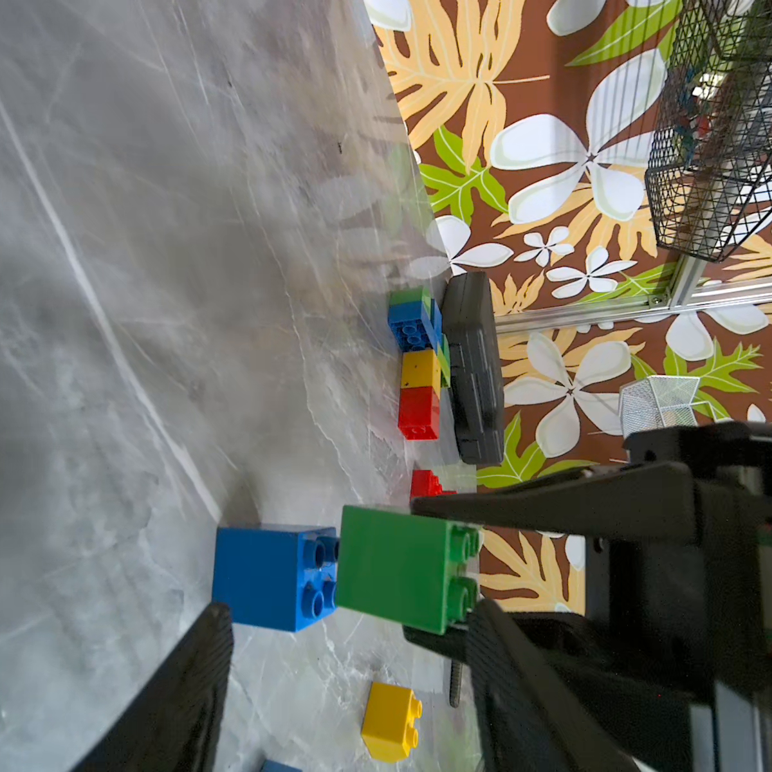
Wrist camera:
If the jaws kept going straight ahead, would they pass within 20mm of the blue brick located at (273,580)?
no
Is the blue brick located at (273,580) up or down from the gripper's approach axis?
It's down in the gripper's frame.
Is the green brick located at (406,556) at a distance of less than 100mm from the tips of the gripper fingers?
yes
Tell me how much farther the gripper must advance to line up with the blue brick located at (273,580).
The blue brick located at (273,580) is 49mm ahead.
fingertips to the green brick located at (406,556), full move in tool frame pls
Shift 18mm right, 22mm down and 39mm forward.
